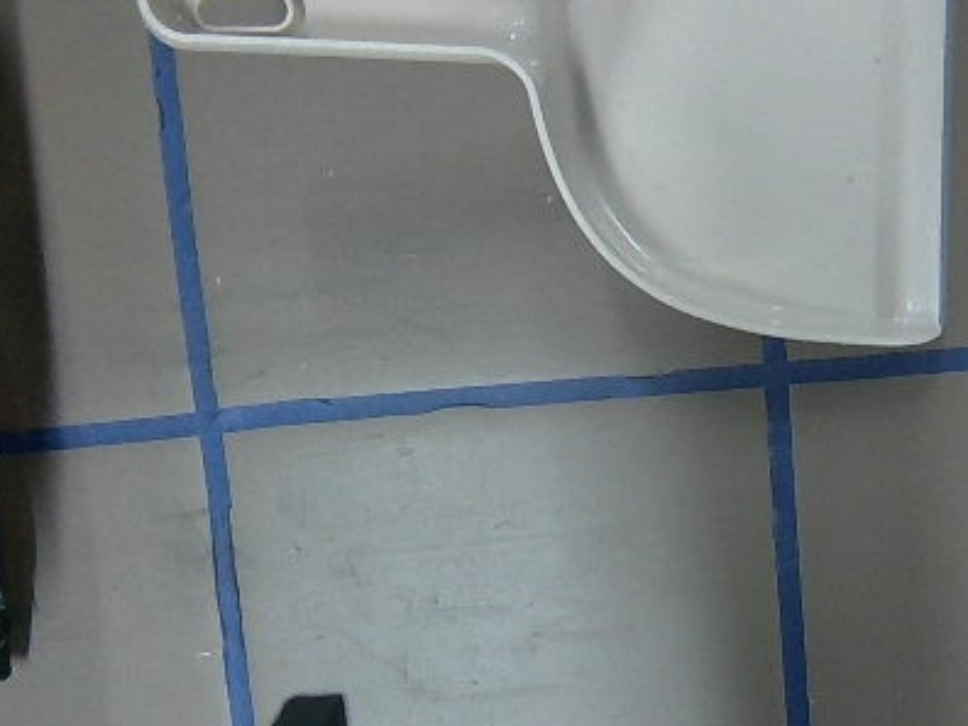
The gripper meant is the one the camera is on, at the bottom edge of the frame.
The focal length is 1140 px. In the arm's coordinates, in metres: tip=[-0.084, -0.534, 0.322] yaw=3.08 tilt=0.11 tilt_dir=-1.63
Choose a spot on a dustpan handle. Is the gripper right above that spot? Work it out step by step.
Dustpan handle: pixel (204, 1)
Where the gripper would land: (658, 444)
Offset right in the image: about -0.149 m
Offset up in the image: about 0.160 m
Image right, in the arm's axes = (cos(yaw), sin(yaw)) = (cos(3.08), sin(3.08)) = (-0.998, 0.062)
Image up, in the arm's axes = (-sin(yaw), cos(yaw)) = (-0.062, -0.998)
Move = offset right * image right + offset up * image up = -0.149 * (-0.998, 0.062) + 0.160 * (-0.062, -0.998) = (0.139, -0.169) m
Goal = tip + move = (-0.084, -0.534) + (0.139, -0.169) = (0.055, -0.703) m
Length of the move = sqrt(0.139^2 + (-0.169)^2) = 0.219 m
Lined up (within 0.02 m)? 0.219 >= 0.02, so no
